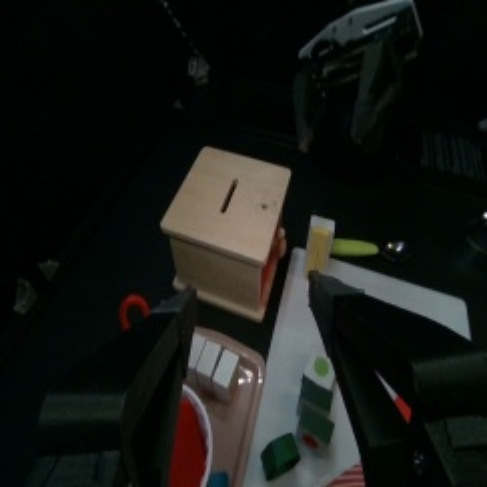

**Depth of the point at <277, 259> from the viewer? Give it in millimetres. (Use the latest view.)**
Depth: 499 mm.

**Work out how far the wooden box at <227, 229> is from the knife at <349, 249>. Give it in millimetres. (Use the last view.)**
It comes to 215 mm.

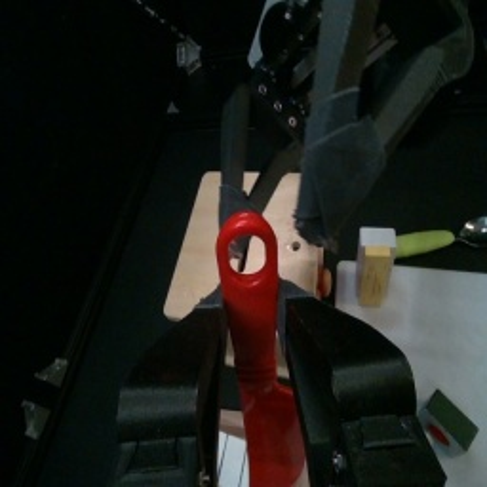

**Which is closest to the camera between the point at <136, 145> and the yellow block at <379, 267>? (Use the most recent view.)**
That's the yellow block at <379, 267>.

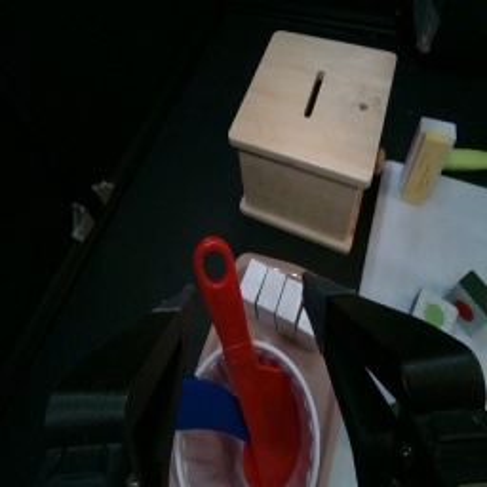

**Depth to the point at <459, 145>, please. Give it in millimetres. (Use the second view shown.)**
Depth: 420 mm.

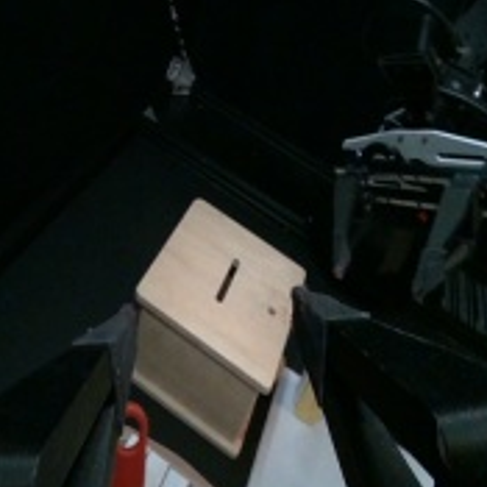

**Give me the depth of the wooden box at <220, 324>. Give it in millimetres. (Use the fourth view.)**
The camera is 415 mm from the wooden box at <220, 324>.

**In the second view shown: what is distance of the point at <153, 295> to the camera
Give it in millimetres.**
Looks like 429 mm.

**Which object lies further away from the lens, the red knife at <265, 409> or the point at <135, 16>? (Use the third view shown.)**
The point at <135, 16> is further.

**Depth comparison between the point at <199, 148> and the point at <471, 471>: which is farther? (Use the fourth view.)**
The point at <199, 148> is the more distant one.

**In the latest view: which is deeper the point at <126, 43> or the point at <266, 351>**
It's the point at <126, 43>.

